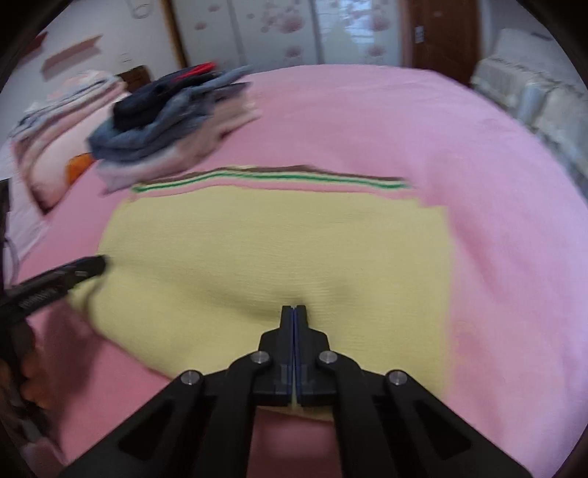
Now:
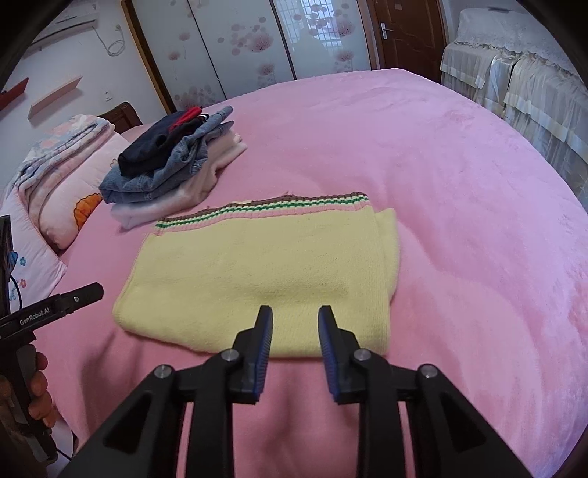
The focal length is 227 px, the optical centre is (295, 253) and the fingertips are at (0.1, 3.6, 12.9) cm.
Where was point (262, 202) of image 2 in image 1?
[269, 170]
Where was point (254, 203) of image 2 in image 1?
[257, 170]
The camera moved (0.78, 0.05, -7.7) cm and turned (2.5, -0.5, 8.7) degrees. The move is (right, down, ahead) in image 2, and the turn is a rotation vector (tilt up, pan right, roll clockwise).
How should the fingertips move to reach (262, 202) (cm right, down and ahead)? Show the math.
Same point in image 1: (269, 170)
Lens distortion: too large to triangulate
Depth by eye ~ 28.7 cm
Right of the camera ~ -4.2 cm
Down from the camera ~ -6.6 cm
Offset = (right, down, depth) - fingertips = (-4.2, -6.6, 28.7) - (0.1, 3.6, 12.9) = (-4.3, -10.2, 15.8) cm
If I closed now, would that point be between the fingertips? no
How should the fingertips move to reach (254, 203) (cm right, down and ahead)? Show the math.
Same point in image 1: (257, 170)
Lens distortion: too large to triangulate
Depth by eye ~ 29.0 cm
Right of the camera ~ -5.4 cm
Down from the camera ~ -6.6 cm
Offset = (right, down, depth) - fingertips = (-5.4, -6.6, 29.0) - (0.1, 3.6, 12.9) = (-5.5, -10.2, 16.1) cm
If I closed now, would that point be between the fingertips? no
